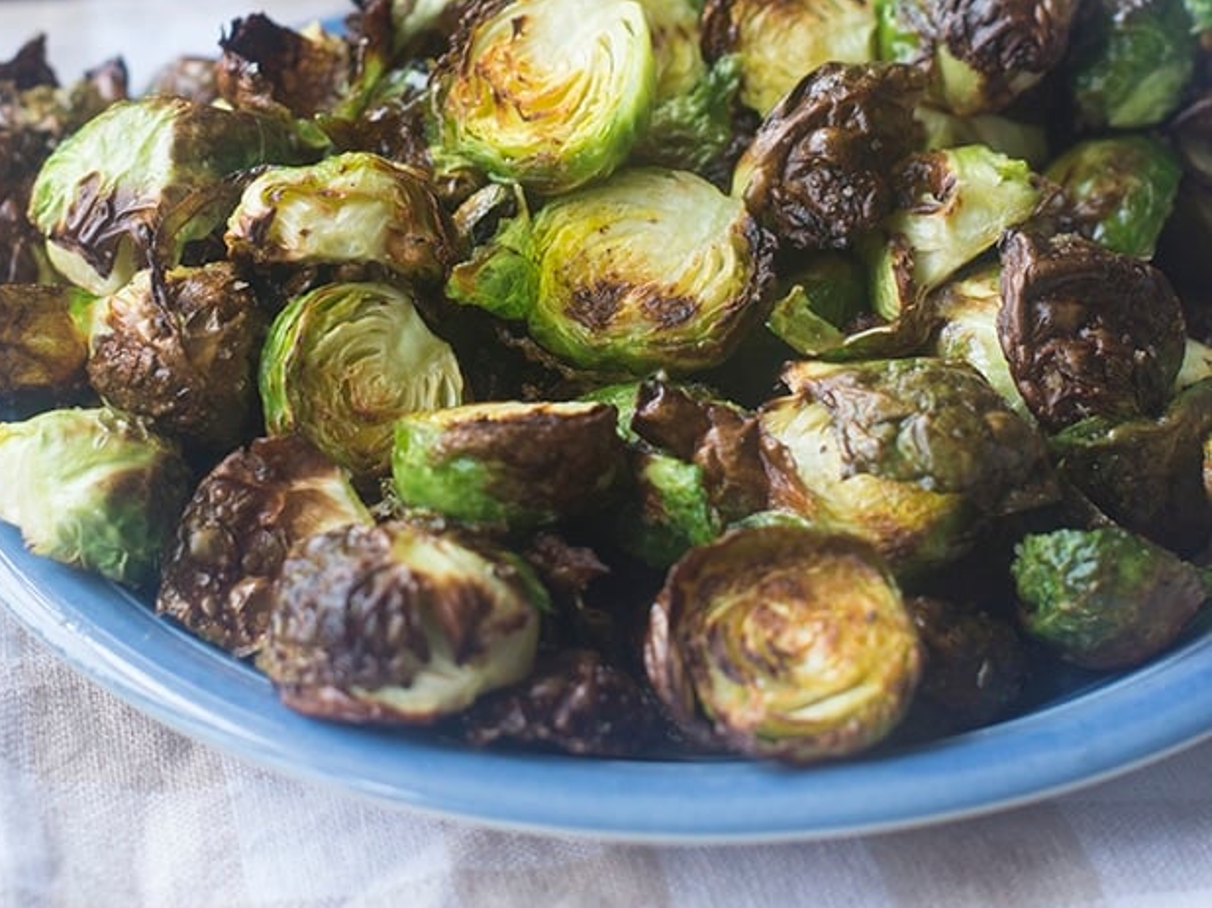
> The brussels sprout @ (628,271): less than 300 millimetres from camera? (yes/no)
no
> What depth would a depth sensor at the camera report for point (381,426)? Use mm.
404 millimetres
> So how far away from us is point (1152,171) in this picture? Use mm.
434 millimetres
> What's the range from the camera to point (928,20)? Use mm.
435 millimetres
